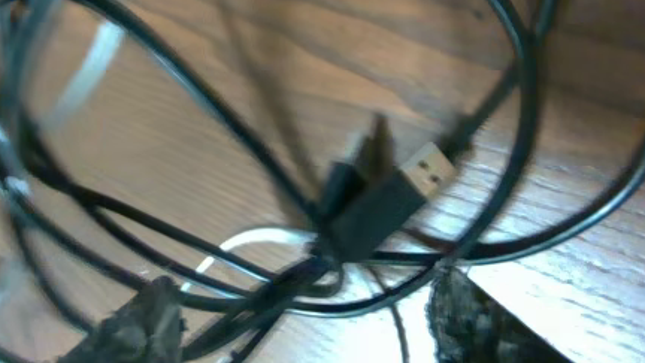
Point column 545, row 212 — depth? I'd estimate 5.5 inches.
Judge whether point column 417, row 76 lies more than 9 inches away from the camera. Nope.
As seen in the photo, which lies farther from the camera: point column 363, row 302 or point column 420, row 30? Point column 363, row 302, it's more distant.
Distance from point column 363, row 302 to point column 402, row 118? It's about 2.6 inches.
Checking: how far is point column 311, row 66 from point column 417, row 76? About 1.7 inches apart.
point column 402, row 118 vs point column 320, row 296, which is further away Point column 320, row 296, by depth.
